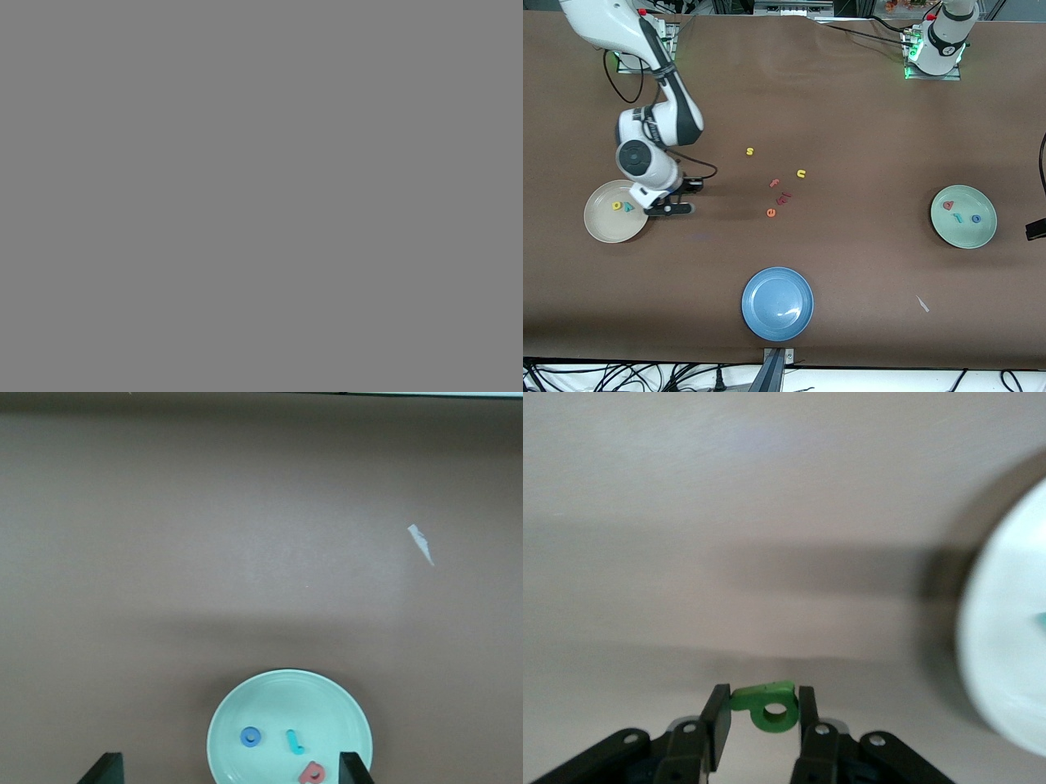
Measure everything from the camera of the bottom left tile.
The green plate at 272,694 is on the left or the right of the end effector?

Relative to the end effector, the green plate at 272,694 falls on the right.

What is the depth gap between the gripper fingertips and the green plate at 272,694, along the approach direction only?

The green plate at 272,694 lies ahead of the gripper tips, along the gripper axis, by 28.5 cm.

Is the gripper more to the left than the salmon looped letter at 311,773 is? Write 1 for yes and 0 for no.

1

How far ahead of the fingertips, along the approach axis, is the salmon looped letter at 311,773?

The along-axis distance from the fingertips to the salmon looped letter at 311,773 works out to 28.3 cm.

